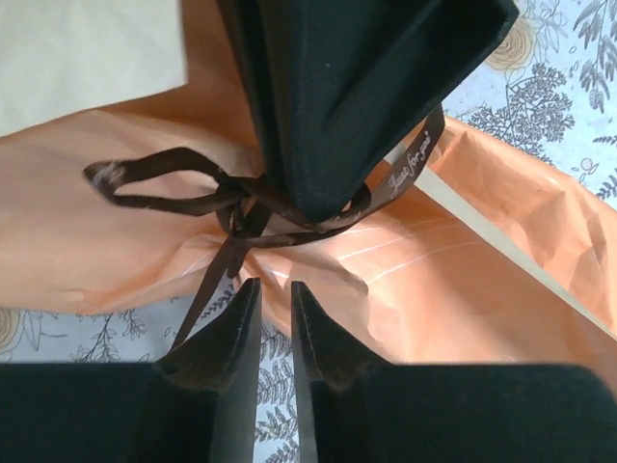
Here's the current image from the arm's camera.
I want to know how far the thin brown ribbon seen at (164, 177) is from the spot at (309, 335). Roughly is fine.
79 mm
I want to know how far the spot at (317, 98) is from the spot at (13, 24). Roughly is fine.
71 mm
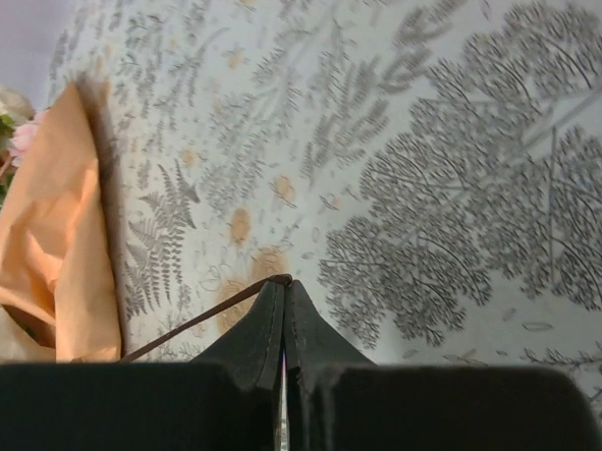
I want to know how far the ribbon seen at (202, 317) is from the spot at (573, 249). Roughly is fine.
224 mm
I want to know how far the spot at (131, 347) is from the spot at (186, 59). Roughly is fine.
244 mm
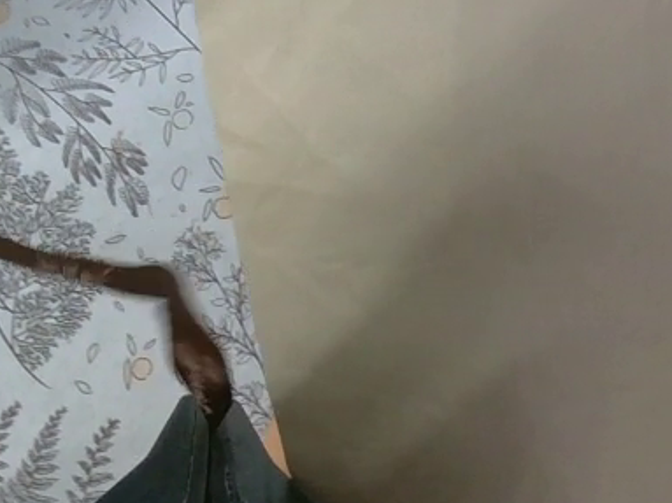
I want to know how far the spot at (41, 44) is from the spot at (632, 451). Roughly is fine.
273 mm
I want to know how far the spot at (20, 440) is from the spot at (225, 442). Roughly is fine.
157 mm
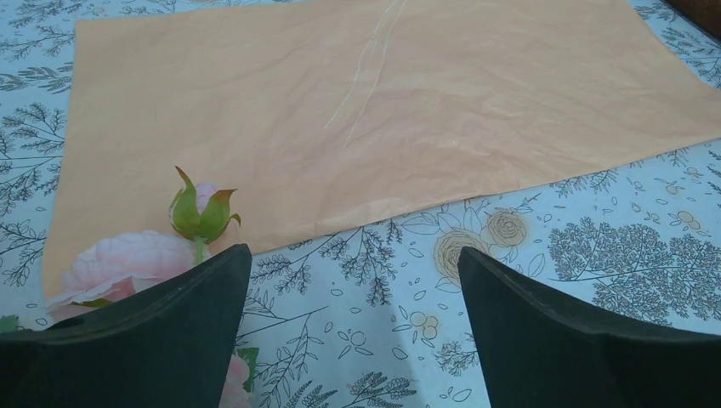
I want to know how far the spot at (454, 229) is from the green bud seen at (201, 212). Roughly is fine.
156 mm
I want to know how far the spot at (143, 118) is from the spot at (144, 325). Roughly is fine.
247 mm
